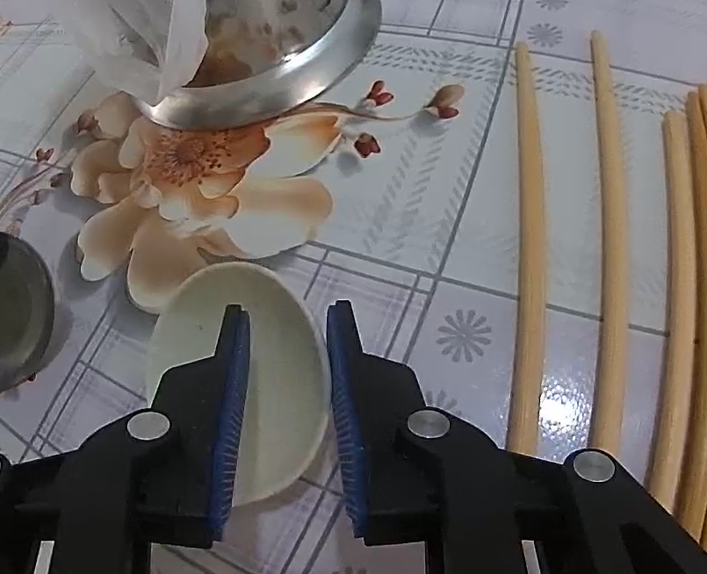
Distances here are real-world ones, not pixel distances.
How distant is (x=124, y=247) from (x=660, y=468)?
0.180 meters

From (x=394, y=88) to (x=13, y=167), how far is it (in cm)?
18.0

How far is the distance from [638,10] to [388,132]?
4.94 inches

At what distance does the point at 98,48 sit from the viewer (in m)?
0.160

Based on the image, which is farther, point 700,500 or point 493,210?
point 493,210

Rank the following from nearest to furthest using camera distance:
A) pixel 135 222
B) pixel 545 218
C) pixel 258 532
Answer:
pixel 258 532 → pixel 545 218 → pixel 135 222

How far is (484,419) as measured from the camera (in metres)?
0.133

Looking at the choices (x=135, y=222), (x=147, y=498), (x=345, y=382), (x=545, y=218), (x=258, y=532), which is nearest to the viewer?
(x=147, y=498)

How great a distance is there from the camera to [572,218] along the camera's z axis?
152 millimetres

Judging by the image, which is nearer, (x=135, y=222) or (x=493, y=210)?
(x=493, y=210)

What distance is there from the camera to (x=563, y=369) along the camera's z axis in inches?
5.27

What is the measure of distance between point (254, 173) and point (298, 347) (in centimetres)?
7.9

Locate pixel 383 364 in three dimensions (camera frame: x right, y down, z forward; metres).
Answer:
(0.006, 0.015, 0.101)

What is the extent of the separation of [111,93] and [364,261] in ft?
0.511

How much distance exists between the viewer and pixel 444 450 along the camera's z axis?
7.9 cm

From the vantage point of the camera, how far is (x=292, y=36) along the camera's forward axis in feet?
0.594

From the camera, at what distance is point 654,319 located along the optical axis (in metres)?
0.133

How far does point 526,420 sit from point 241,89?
0.492 feet

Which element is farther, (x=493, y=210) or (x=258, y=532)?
(x=493, y=210)

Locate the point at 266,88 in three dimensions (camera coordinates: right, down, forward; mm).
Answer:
(-32, -73, 189)

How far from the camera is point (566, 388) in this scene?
0.132 meters

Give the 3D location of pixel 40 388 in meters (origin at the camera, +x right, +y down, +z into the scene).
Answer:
(-0.103, 0.038, 0.159)

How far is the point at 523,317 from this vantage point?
0.462 feet
